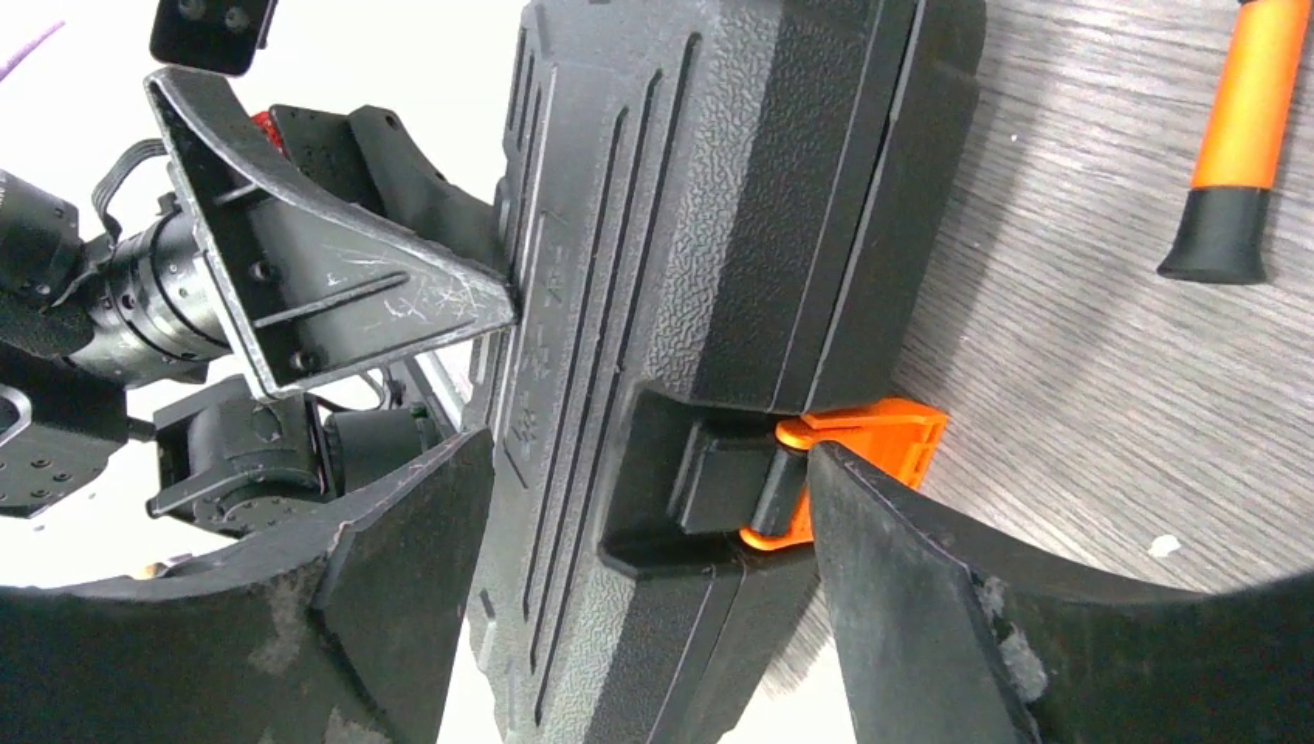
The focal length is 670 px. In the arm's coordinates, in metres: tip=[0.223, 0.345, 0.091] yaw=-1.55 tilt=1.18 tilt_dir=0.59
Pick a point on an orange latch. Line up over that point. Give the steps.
Orange latch: at (891, 430)
Where the gripper would land: (647, 449)
Gap right in the image ≈ 0.026 m
Gap up in the image ≈ 0.003 m
Image right, in the arm's axes = (cos(yaw), sin(yaw)) = (cos(-1.55), sin(-1.55)) = (0.021, -1.000)
Image up, in the arm's axes = (-sin(yaw), cos(yaw)) = (1.000, 0.021)
Move = gap right × image right + gap up × image up = 0.026 × (0.021, -1.000) + 0.003 × (1.000, 0.021) = (0.004, -0.026) m
Target = tip + move = (0.223, 0.345) + (0.004, -0.026) = (0.227, 0.319) m
Distance to move = √(0.004² + (-0.026)²) = 0.026 m
Lined up already (within 0.02 m)? 0.026 ≥ 0.02, so no
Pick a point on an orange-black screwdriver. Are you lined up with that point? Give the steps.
Orange-black screwdriver: at (1220, 233)
Where the gripper would land: (647, 449)
Gap right in the image ≈ 0.087 m
Gap up in the image ≈ 0.042 m
Image right, in the arm's axes = (cos(yaw), sin(yaw)) = (cos(-1.55), sin(-1.55)) = (0.021, -1.000)
Image up, in the arm's axes = (-sin(yaw), cos(yaw)) = (1.000, 0.021)
Move = gap right × image right + gap up × image up = 0.087 × (0.021, -1.000) + 0.042 × (1.000, 0.021) = (0.044, -0.086) m
Target = tip + move = (0.223, 0.345) + (0.044, -0.086) = (0.267, 0.259) m
Distance to move = √(0.044² + (-0.086)²) = 0.097 m
Lined up (within 0.02 m)? 0.097 ≥ 0.02, so no
